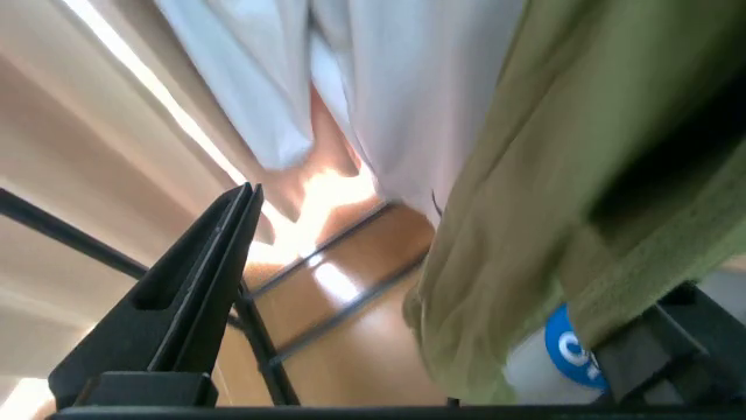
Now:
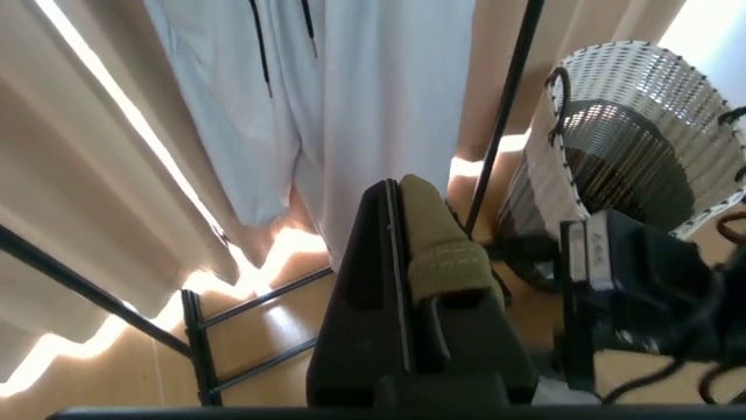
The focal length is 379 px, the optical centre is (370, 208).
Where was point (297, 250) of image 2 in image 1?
[337, 200]
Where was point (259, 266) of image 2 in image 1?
[294, 219]
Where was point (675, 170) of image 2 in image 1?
out of view
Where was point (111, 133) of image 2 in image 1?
[82, 55]
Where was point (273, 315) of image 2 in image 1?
[323, 275]
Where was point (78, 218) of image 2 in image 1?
[80, 182]
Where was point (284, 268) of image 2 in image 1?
[327, 222]
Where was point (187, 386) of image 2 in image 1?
[244, 361]
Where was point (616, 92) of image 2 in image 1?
out of view
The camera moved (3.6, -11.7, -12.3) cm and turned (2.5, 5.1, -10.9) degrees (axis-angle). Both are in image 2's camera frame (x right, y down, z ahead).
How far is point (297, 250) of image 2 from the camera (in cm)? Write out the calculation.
Match in image 1: (337, 200)
Lens distortion: small
Without the rotation = (337, 200) rotated by (-2.5, -5.1, 10.9) degrees = (303, 207)
Parallax in y = 207 - 250 = -43 px
Pixels from centre = 207 - 208 = -1 px
Depth = (focal length * move down - pixels from centre * move ahead) / parallax = (379 * (-11.7) - (-1) * (-12.3)) / (-43) = (-4434.3 - 12.3) / (-43) = -4446.6 / (-43) = 103.4 cm
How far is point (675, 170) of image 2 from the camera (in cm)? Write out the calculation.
Match in image 1: out of view, so can't triangulate
Depth by eye: about 81.7 cm
